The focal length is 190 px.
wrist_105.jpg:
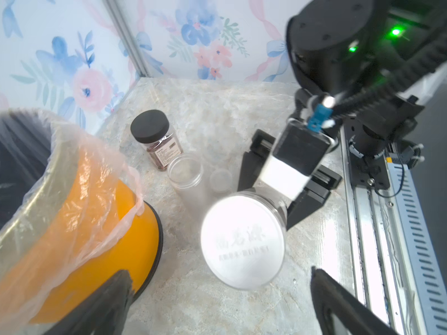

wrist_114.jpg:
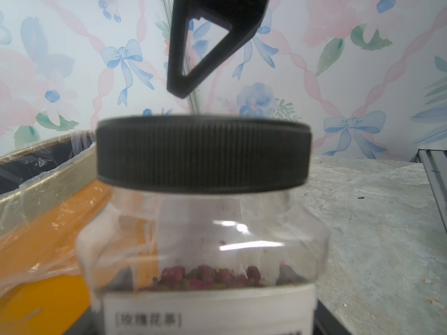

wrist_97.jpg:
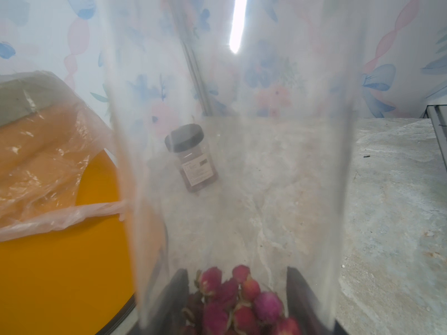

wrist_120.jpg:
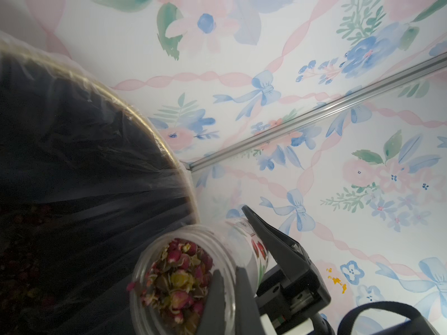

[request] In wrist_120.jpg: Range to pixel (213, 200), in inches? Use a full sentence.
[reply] The camera's distance to pixel (213, 200) comes out to 31.0 inches.
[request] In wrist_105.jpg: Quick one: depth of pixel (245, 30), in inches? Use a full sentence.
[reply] Along the camera's viewing axis, pixel (245, 30) is 23.3 inches out.
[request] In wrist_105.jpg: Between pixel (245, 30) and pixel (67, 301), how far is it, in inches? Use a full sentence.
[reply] The actual distance between pixel (67, 301) and pixel (245, 30) is close to 28.1 inches.
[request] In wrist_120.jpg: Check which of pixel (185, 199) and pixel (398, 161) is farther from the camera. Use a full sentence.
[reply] Of pixel (185, 199) and pixel (398, 161), the more remote from the camera is pixel (398, 161).
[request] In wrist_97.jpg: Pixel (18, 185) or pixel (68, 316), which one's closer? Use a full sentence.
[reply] Checking pixel (68, 316) against pixel (18, 185), the one with less depth is pixel (18, 185).
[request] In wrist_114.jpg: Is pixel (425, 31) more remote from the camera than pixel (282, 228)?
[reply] Yes
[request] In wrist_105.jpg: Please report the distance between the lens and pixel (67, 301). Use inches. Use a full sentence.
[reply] The range from the camera to pixel (67, 301) is 8.7 inches.
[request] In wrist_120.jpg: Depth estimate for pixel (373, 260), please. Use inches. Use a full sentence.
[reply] The distance from the camera to pixel (373, 260) is 21.7 inches.
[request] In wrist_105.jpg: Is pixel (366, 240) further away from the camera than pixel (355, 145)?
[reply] No
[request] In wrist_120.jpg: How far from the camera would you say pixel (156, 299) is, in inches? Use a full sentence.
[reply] Pixel (156, 299) lies at roughly 4.1 inches from the camera.
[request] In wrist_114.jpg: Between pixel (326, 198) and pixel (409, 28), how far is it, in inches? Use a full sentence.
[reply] The distance of pixel (409, 28) from pixel (326, 198) is about 15.3 inches.
